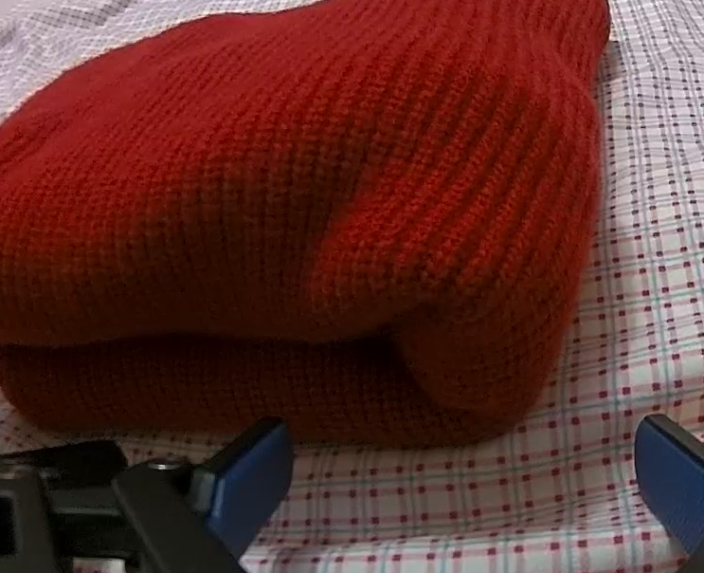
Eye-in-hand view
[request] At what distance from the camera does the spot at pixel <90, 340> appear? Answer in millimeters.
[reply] 178 mm.
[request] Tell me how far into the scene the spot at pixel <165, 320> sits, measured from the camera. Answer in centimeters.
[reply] 16.9 cm.
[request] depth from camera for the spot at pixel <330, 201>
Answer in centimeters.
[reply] 14.9 cm.
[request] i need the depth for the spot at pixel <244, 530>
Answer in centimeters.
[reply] 11.0 cm.
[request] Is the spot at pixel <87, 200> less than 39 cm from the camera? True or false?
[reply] True.
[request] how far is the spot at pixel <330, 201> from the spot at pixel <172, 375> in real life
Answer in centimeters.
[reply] 6.9 cm.
